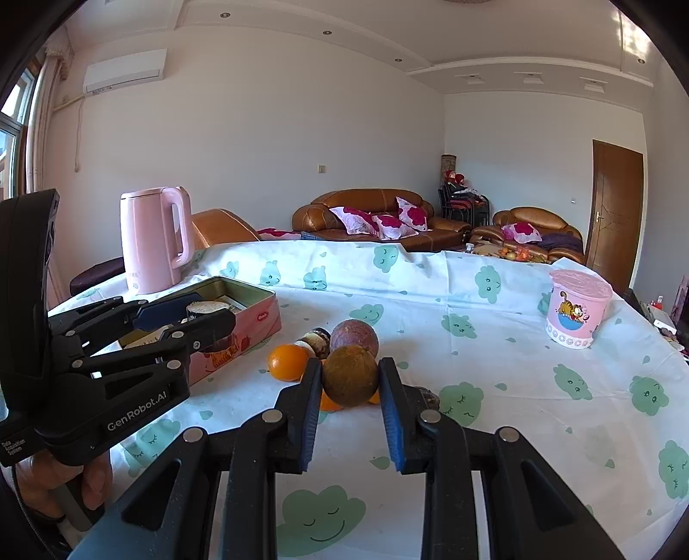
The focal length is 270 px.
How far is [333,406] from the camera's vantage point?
195mm

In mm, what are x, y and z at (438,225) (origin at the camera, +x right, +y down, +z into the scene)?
(1162, -915, 3154)

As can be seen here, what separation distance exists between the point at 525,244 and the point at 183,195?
3.203 metres

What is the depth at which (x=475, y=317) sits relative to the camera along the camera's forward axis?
0.346 metres

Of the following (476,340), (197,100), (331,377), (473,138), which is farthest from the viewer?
(473,138)

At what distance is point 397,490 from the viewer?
13.7 cm

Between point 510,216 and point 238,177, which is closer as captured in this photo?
point 238,177

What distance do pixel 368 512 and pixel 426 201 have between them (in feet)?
13.397

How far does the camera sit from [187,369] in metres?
0.110

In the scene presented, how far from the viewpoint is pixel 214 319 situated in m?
0.146

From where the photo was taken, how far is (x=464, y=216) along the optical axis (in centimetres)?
342.6

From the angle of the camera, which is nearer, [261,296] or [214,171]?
[261,296]

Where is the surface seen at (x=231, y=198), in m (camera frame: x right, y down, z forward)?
(-1.062, -0.897, 2.127)

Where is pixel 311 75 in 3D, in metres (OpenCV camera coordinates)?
(-0.391, -2.435, 2.130)

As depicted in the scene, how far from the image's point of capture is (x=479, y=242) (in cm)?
278.0

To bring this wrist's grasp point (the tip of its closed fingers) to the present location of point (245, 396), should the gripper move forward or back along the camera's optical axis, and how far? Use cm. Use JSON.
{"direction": "forward", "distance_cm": 9.0}

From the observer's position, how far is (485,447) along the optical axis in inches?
2.40

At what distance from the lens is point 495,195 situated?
11.299ft

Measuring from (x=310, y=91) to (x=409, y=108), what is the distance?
170.8 centimetres

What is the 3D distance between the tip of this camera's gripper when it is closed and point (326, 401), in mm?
79

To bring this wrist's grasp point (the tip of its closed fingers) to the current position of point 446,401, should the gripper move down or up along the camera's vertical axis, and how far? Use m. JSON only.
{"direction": "down", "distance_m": 0.056}

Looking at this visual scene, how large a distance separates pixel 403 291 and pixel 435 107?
4613 millimetres

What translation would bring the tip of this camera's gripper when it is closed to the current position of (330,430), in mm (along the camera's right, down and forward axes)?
(-14, 68, 58)

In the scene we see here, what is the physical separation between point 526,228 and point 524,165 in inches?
48.68

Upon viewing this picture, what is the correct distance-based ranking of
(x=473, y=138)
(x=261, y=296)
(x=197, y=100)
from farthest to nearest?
(x=473, y=138) > (x=197, y=100) > (x=261, y=296)

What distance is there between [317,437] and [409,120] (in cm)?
413.6

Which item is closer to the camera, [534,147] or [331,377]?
[331,377]
